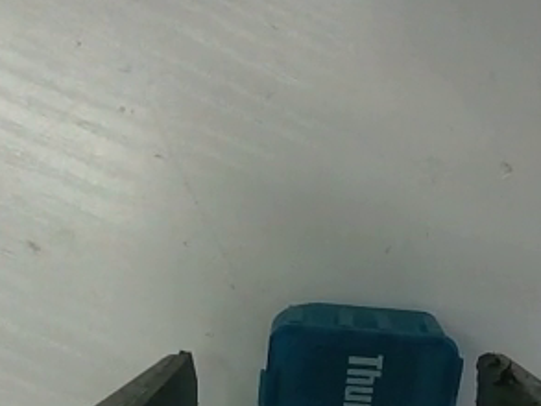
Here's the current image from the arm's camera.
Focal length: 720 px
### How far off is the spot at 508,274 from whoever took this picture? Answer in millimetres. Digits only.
159

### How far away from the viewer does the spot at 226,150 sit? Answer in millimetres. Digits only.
156

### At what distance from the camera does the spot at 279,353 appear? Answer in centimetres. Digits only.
14.2

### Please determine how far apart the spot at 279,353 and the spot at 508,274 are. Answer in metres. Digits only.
0.057

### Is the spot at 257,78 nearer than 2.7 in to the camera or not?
Nope

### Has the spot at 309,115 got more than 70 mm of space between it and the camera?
Yep

